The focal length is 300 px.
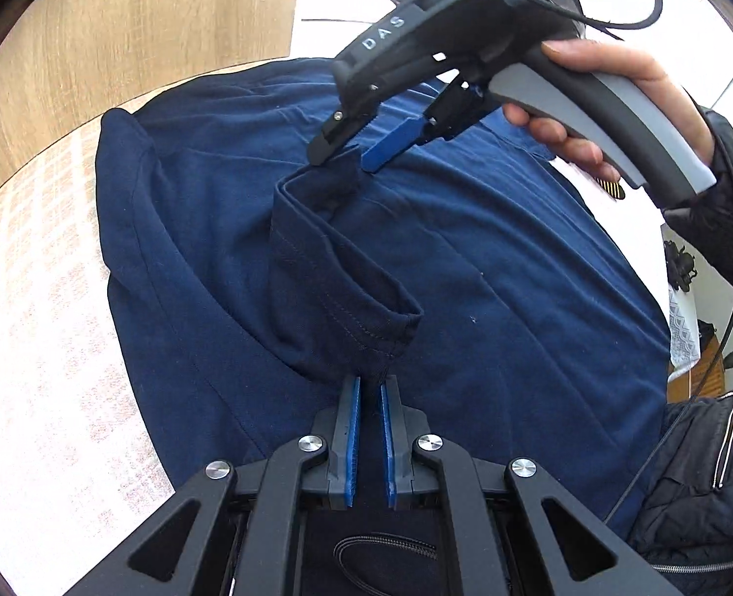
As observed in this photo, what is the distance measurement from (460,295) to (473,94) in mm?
134

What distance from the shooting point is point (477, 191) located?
9.23 inches

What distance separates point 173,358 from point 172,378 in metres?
0.010

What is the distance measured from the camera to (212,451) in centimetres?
11.6

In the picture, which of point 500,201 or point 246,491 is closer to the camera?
point 246,491

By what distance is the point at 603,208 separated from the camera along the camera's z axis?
1.224 feet

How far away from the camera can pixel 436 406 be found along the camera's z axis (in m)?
0.150

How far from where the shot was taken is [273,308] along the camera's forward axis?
0.152 metres

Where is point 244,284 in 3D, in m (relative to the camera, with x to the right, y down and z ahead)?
(-0.066, -0.007, 0.155)

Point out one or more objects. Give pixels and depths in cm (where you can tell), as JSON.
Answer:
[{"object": "black jacket", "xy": [695, 487]}, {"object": "sleeve", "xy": [346, 285], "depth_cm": 15.6}, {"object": "pale checked cloth", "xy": [37, 276]}]

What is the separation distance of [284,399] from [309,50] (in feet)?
1.496

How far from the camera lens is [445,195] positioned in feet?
0.735

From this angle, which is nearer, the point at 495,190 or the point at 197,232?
the point at 197,232

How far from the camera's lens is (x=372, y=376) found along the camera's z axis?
0.149m

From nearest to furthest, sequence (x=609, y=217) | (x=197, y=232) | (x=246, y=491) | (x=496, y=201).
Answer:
(x=246, y=491)
(x=197, y=232)
(x=496, y=201)
(x=609, y=217)

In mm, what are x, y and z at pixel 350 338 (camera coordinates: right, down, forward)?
(-8, 20, 154)

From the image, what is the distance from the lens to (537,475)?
59 millimetres

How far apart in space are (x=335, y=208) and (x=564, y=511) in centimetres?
19.8
